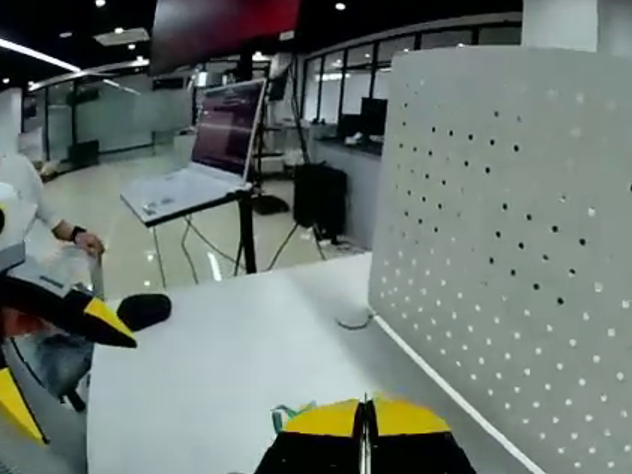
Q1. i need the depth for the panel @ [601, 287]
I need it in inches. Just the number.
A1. 6.1

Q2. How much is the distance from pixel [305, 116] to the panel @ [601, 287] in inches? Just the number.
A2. 256.3

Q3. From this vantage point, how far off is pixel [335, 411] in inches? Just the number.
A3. 3.5

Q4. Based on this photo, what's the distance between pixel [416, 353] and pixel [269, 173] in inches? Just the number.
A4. 173.3

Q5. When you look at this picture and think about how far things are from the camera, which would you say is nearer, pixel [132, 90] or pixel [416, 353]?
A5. pixel [416, 353]

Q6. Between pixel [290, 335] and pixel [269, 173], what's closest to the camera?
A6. pixel [290, 335]

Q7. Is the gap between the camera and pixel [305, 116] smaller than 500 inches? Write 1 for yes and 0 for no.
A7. 1

